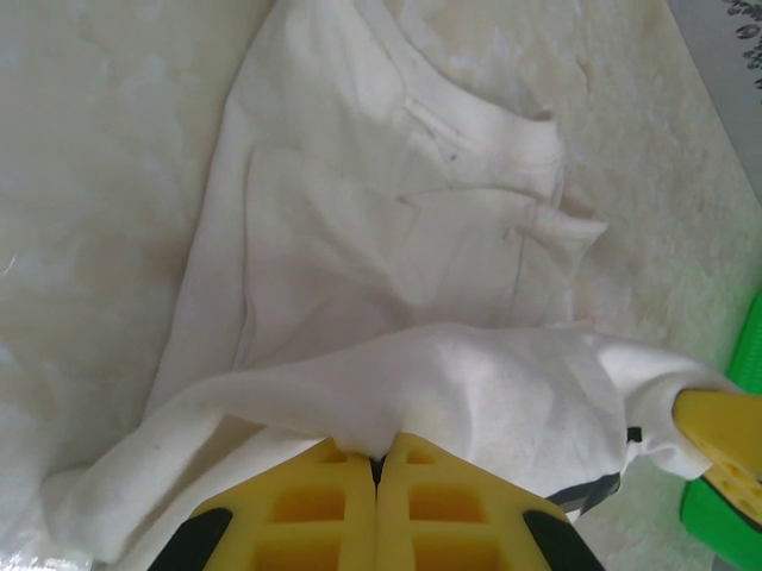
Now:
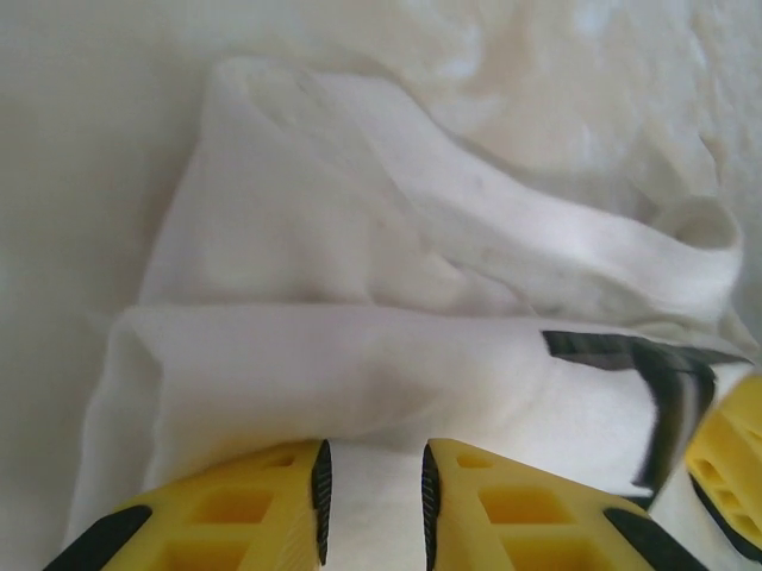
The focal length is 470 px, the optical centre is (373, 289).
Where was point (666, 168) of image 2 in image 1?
[550, 71]
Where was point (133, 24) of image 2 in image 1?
out of view
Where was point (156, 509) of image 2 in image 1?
on the gripper
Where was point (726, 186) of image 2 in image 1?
[594, 97]
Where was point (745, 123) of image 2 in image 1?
[609, 59]
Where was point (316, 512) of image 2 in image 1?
on the gripper
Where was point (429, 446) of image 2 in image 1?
on the gripper
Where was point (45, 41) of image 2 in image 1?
out of view
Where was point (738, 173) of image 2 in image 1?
[603, 91]
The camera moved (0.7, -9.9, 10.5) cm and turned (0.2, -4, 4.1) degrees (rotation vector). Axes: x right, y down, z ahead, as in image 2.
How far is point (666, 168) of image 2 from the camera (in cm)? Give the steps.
In image 1: (550, 71)
Lens distortion: small
Without the rotation = (550, 71) rotated by (-0.2, 4, -4.1) degrees = (572, 53)
Parallax in y = 53 - 168 = -115 px
Pixels from centre = 53 - 289 = -236 px
Depth = (focal length * move down - pixels from centre * move ahead) / parallax = (470 * (-9.9) - (-236) * 10.5) / (-115) = (-4653 - (-2478)) / (-115) = -2175 / (-115) = 18.9 cm
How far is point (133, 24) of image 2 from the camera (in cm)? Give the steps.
In image 1: out of view, so can't triangulate
Depth ≈ 8.7 cm
